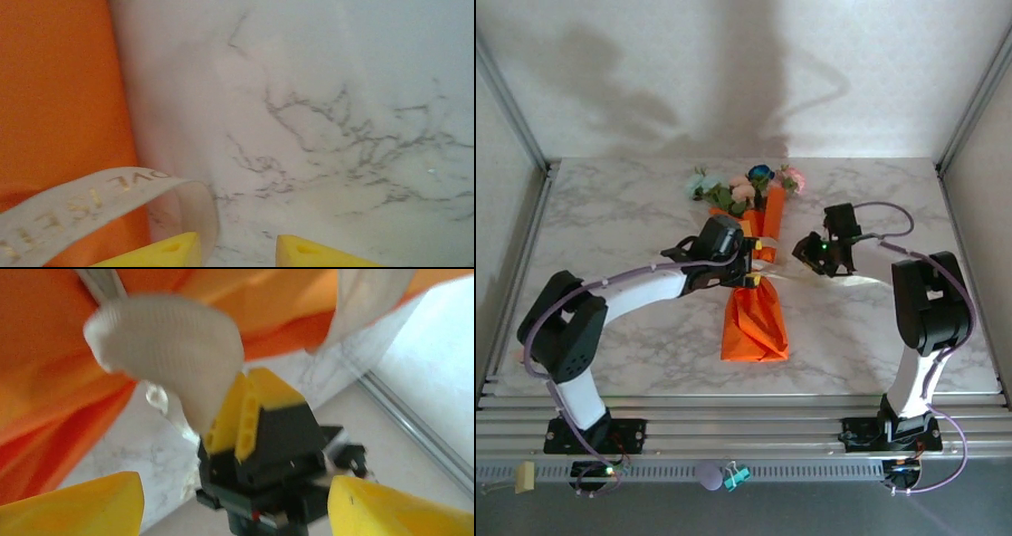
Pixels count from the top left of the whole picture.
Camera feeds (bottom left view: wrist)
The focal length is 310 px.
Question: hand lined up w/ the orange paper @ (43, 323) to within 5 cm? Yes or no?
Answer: No.

